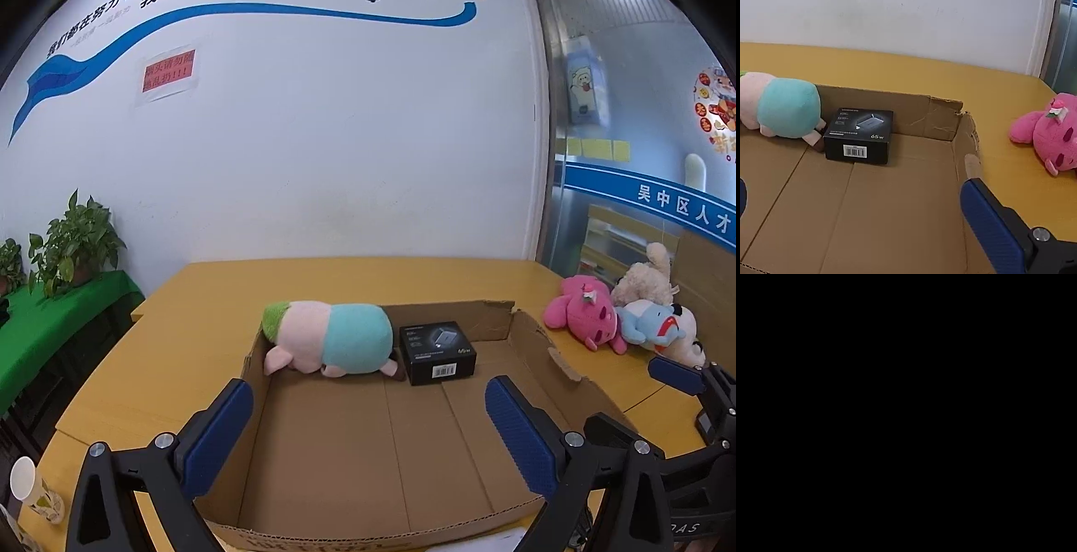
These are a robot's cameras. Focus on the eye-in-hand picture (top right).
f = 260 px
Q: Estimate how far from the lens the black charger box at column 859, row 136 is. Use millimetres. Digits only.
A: 378
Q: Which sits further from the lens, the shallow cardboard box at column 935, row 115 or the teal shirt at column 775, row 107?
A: shallow cardboard box
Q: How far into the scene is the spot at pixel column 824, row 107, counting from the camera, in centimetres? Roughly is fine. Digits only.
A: 45
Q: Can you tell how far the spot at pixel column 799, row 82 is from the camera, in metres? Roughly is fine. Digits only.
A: 0.37
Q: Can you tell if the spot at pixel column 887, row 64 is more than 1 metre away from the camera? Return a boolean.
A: False
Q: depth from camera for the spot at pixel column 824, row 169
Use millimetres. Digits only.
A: 374
